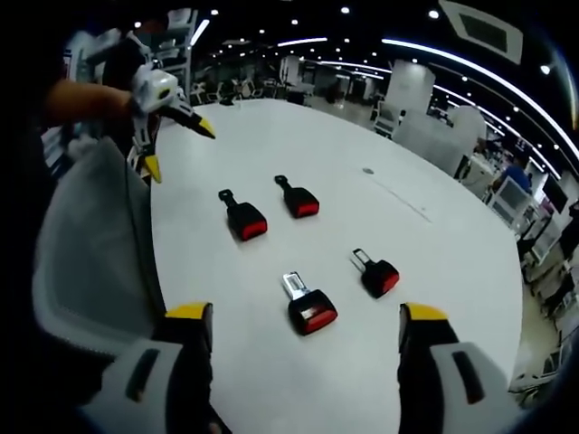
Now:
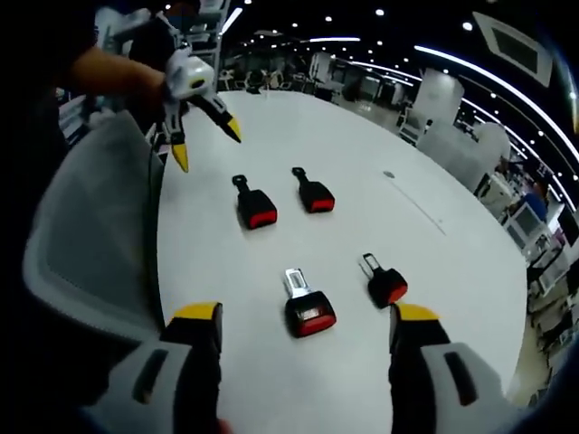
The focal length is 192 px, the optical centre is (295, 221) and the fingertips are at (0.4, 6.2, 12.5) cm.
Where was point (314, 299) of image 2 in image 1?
[313, 298]
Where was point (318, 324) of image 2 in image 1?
[321, 320]
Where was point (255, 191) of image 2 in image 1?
[243, 204]
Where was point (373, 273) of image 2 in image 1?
[364, 266]
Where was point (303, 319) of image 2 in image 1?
[306, 318]
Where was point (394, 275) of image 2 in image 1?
[385, 266]
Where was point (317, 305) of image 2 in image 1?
[316, 302]
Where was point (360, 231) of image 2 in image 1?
[346, 229]
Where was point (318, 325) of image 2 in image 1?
[322, 321]
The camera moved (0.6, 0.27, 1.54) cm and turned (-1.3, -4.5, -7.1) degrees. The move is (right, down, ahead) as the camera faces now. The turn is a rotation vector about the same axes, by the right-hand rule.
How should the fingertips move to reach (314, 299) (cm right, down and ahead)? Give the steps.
In image 1: (313, 298)
Lens distortion: small
Corrected for the turn = (313, 298) rotated by (1.3, 4.5, 7.1) degrees = (319, 296)
Shift in x = 319 - 314 = 5 px, too small to triangulate
Depth by eye: about 20.3 cm
Right of the camera: about 2.2 cm
Down from the camera: about 8.8 cm
From the fingertips = (right, down, depth) - fingertips = (2.2, 8.8, 20.3) - (0.4, 6.2, 12.5) = (1.8, 2.6, 7.8) cm
If I closed now, would that point be between the fingertips? no
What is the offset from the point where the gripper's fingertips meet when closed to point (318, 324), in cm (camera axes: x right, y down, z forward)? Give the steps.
In image 1: (321, 320)
Lens distortion: too large to triangulate
Depth by eye: about 18.6 cm
Right of the camera: about 2.6 cm
Down from the camera: about 11.2 cm
From the fingertips = (right, down, depth) - fingertips = (2.6, 11.2, 18.6) - (0.4, 6.2, 12.5) = (2.2, 5.0, 6.1) cm
If I closed now, would that point be between the fingertips? no
